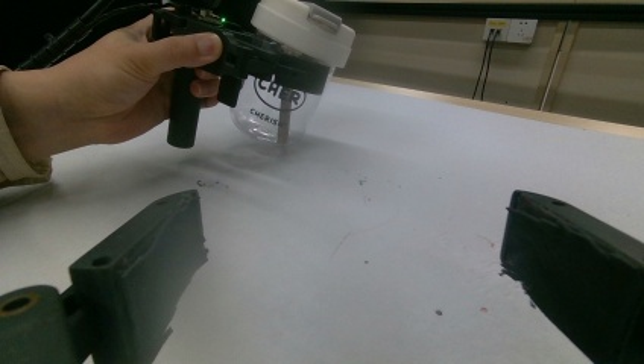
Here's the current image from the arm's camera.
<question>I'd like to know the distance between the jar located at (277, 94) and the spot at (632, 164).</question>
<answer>Around 301 mm, point to point.</answer>
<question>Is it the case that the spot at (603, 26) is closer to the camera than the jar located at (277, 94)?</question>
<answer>No.</answer>
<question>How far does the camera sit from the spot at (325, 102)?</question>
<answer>Estimated at 435 mm.</answer>
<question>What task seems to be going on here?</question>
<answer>Handling a container with a hand-held gripper</answer>
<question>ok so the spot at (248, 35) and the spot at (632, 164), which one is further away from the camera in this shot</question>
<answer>The more distant is the spot at (632, 164).</answer>
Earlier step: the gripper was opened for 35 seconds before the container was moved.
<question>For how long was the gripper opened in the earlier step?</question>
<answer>The gripper was opened for 35 seconds.</answer>
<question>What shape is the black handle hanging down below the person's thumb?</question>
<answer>It is a cylinder.</answer>
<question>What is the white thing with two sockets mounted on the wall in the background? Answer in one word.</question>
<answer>Outlet</answer>
